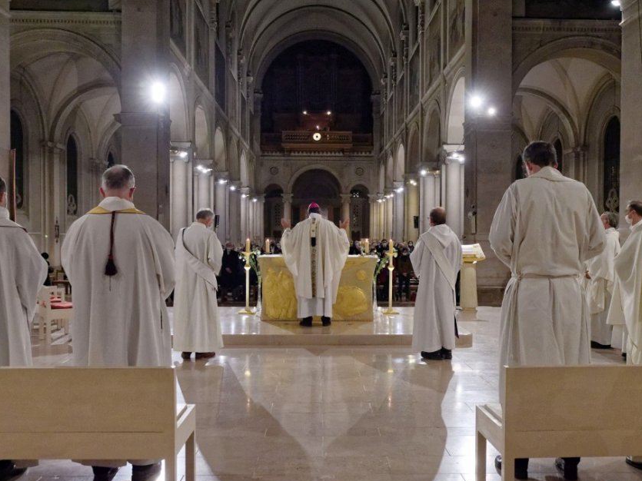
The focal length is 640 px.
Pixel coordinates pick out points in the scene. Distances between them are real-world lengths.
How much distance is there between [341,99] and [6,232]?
34.5 meters

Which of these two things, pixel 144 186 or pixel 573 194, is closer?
pixel 573 194

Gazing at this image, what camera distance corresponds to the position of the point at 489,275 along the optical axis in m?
13.4

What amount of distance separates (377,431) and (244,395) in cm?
143

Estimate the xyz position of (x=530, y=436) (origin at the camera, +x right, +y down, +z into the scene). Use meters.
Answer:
(0.95, 0.89, 2.86)

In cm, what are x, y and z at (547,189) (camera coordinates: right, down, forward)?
(126, -28, 352)

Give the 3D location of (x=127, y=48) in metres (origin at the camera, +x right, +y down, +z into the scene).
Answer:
(-3.97, -3.94, 13.23)

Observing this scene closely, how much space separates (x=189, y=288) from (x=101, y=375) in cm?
403

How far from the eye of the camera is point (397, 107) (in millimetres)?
28099

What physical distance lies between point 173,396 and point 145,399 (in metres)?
0.13

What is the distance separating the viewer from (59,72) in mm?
16833

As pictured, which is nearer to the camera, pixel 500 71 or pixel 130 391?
pixel 130 391

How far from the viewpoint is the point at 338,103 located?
3695 centimetres

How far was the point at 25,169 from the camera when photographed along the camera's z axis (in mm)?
17065

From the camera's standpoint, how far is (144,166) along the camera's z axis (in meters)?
13.4

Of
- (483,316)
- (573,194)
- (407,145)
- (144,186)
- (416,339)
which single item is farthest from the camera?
(407,145)

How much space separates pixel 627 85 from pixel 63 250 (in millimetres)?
7298

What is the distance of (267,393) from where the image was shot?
17.8ft

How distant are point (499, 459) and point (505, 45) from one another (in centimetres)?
1163

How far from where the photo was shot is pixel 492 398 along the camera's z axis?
5222 mm

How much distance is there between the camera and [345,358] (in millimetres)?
6900

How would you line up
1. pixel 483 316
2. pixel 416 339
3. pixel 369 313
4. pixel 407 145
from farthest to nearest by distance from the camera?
pixel 407 145, pixel 483 316, pixel 369 313, pixel 416 339
